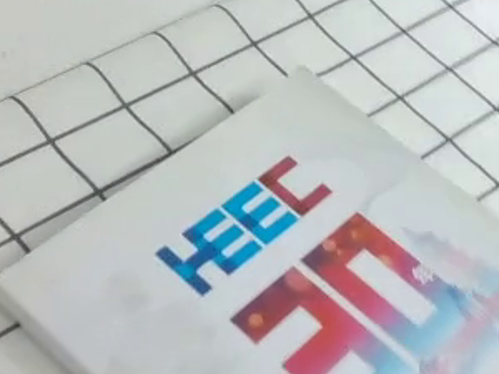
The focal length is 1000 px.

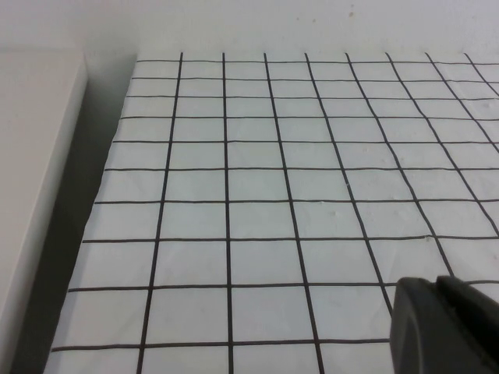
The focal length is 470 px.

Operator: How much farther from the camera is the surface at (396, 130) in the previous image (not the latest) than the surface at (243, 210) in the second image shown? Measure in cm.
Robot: 24 cm
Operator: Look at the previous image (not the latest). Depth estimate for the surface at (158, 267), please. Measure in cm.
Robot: 50 cm
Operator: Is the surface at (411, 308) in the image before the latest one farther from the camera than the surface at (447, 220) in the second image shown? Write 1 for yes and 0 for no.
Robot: 1
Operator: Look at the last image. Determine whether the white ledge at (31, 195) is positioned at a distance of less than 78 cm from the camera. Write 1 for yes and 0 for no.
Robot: 1
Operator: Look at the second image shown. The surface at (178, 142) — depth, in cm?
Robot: 43 cm
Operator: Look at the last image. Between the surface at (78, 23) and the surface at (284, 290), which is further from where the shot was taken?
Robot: the surface at (78, 23)
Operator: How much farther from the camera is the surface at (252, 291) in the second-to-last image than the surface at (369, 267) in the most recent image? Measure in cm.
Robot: 17 cm
